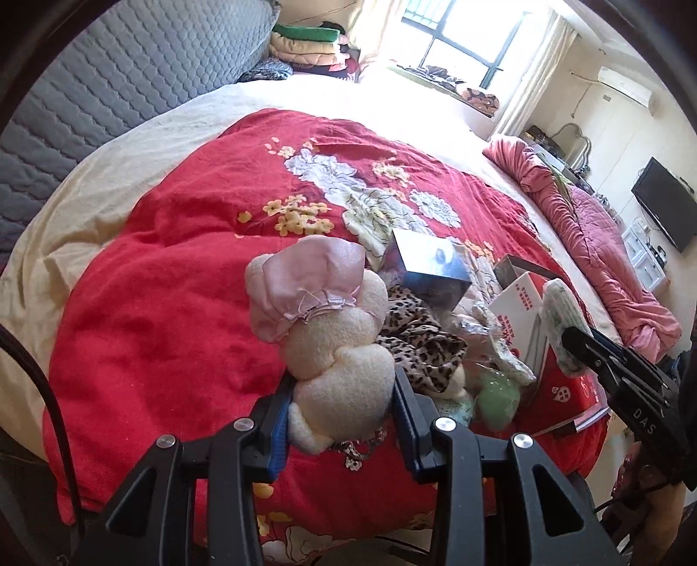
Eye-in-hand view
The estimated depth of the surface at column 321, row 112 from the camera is 25.1in.
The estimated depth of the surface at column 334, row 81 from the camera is 44.4in.
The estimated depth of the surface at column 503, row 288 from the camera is 14.8in.
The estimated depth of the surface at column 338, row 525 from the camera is 6.1in.
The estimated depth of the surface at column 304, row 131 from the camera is 19.0in.
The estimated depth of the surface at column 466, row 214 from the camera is 19.2in.
